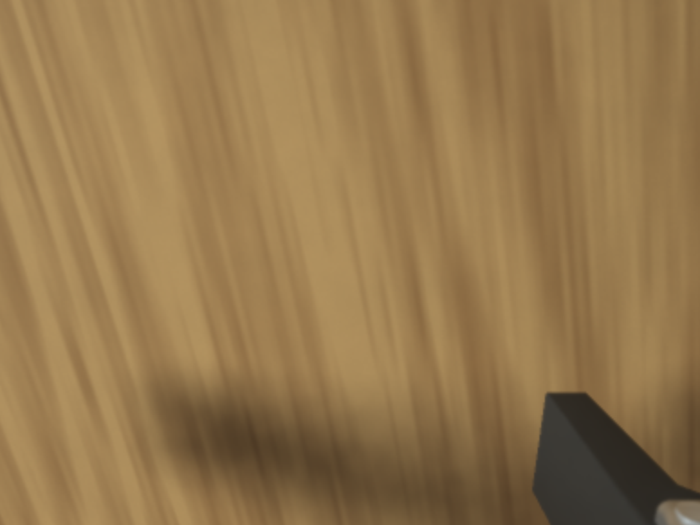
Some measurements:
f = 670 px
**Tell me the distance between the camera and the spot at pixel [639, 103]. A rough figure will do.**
The depth is 0.13 m.

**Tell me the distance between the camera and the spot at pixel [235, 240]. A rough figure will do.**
About 0.13 m from the camera.

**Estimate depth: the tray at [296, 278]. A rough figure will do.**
It's about 0.14 m away.

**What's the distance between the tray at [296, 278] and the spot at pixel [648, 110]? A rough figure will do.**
I'd say 0.07 m.

